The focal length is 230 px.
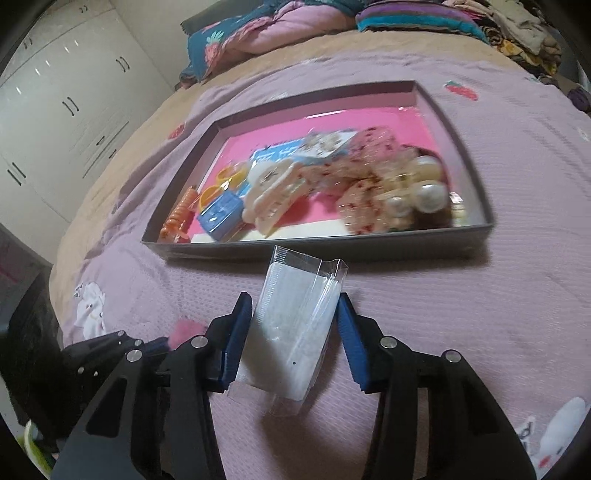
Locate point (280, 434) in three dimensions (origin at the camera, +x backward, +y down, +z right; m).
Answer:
(-0.104, 0.120, -0.008)

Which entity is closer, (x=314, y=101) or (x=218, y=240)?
(x=218, y=240)

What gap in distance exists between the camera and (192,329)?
143 millimetres

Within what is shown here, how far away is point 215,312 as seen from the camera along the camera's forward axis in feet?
0.55

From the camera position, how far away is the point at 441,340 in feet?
0.34

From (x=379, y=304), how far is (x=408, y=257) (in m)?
0.04

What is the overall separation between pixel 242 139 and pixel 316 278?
274 mm

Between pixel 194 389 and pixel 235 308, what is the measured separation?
0.05m

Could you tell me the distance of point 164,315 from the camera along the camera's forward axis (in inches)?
7.30

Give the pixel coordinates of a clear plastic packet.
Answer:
(296, 324)

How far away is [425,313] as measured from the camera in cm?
11.7

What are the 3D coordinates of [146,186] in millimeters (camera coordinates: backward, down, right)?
(-340, -103, -267)

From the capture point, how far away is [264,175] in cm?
18.0

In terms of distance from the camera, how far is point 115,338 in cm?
13.8

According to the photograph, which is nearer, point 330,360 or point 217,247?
point 330,360

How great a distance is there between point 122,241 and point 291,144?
310 mm

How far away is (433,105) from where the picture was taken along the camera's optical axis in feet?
0.56

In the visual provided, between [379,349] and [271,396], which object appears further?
[271,396]
